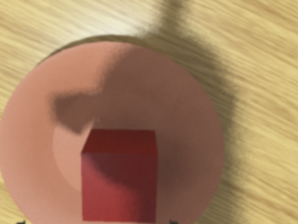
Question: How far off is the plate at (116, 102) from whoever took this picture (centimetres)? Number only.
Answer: 25.5

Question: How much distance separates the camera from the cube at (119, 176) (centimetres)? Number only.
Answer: 21.8

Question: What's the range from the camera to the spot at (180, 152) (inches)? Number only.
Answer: 10.3

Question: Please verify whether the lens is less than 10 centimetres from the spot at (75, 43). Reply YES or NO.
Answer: NO

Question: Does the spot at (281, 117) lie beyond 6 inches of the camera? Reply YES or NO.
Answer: YES

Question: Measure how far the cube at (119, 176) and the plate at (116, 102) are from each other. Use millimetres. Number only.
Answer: 59

